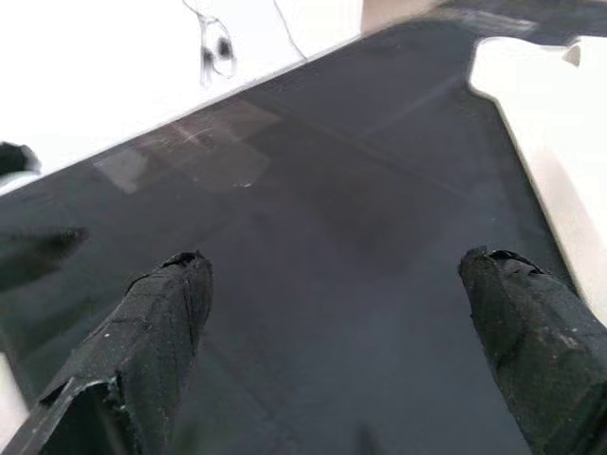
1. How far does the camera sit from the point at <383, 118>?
38.3 centimetres
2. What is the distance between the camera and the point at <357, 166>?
33.0 centimetres
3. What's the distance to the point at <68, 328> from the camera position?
22.6 centimetres
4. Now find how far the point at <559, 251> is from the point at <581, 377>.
23.4 centimetres
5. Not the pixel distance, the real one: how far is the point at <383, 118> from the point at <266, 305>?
23.7 centimetres
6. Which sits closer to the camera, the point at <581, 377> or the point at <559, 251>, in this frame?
the point at <581, 377>
